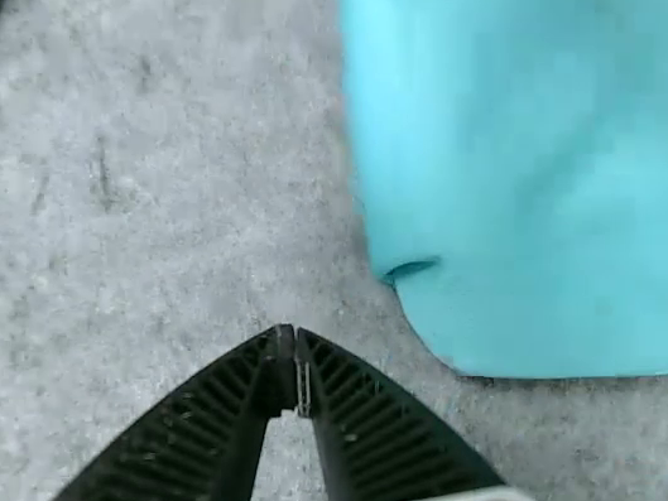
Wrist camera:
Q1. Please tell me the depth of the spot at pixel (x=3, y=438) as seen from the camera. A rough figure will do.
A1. Its depth is about 0.16 m.

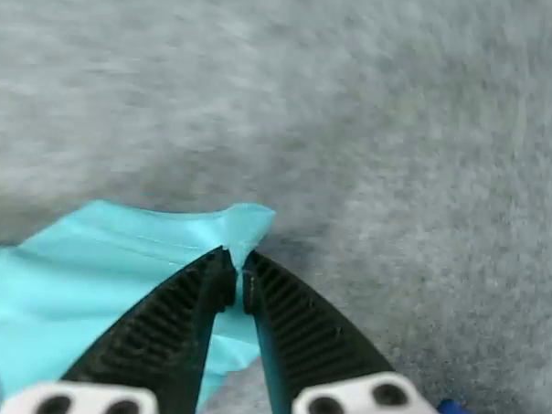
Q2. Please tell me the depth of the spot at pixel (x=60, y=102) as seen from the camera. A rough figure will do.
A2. Its depth is about 0.20 m.

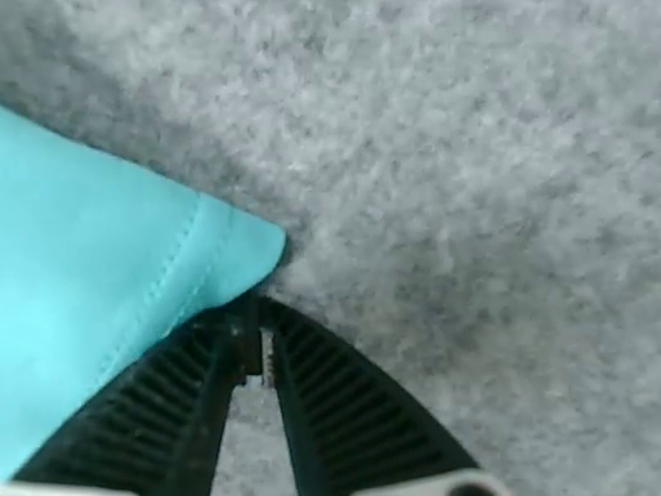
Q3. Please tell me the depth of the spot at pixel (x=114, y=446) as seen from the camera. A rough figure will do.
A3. Its depth is about 0.09 m.

